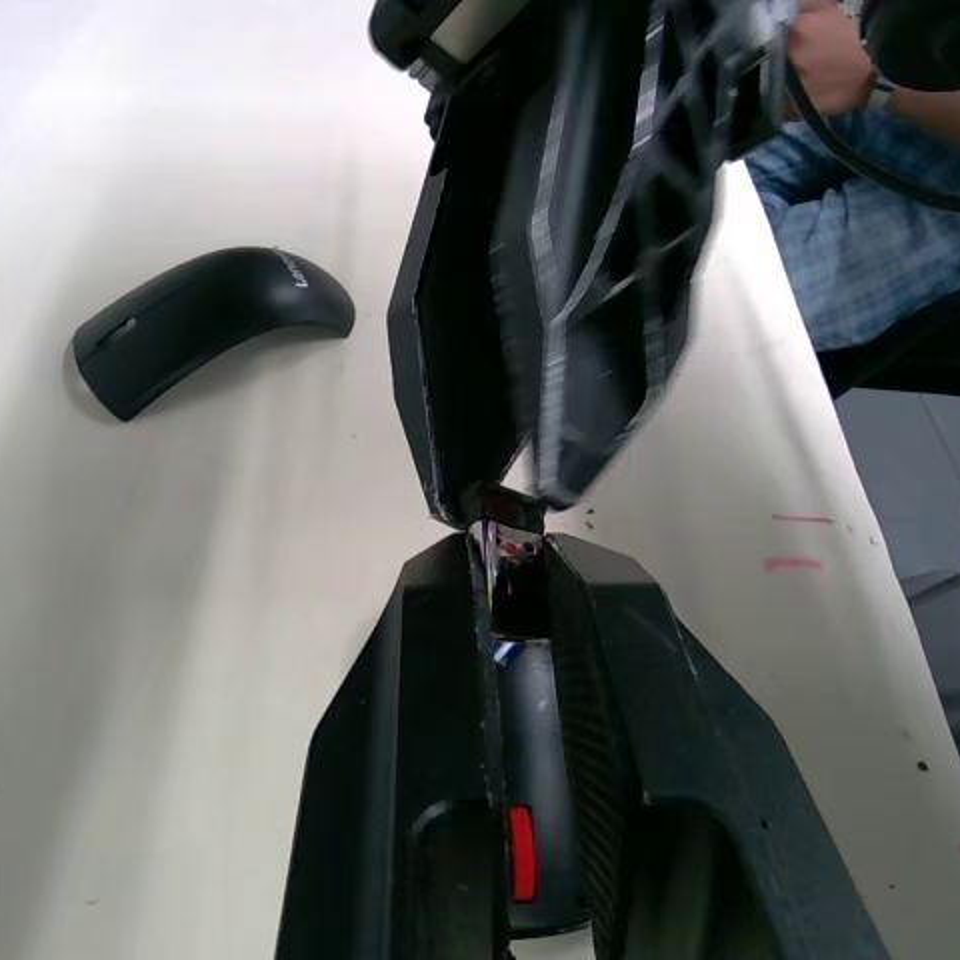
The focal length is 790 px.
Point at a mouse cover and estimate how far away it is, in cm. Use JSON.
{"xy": [207, 323], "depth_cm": 29.9}
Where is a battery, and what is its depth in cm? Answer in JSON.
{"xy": [501, 581], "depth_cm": 9.1}
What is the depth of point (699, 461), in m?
0.292
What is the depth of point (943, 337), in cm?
86.3
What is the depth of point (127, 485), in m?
0.277
